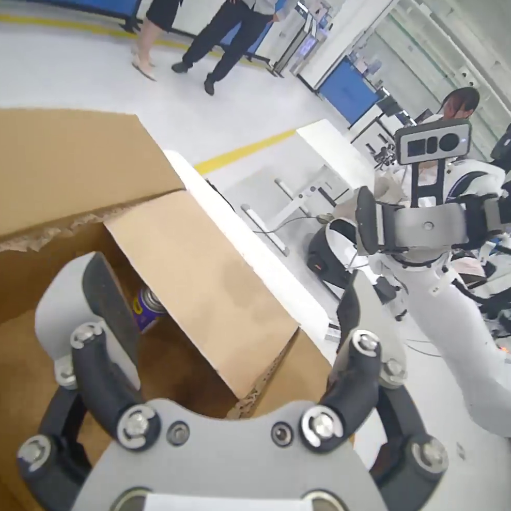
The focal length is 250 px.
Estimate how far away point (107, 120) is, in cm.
28.3
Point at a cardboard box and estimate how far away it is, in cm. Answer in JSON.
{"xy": [0, 196], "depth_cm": 18.6}
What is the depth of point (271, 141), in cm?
284.4
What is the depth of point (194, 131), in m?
2.043
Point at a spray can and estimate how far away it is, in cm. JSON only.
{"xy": [148, 310], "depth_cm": 28.5}
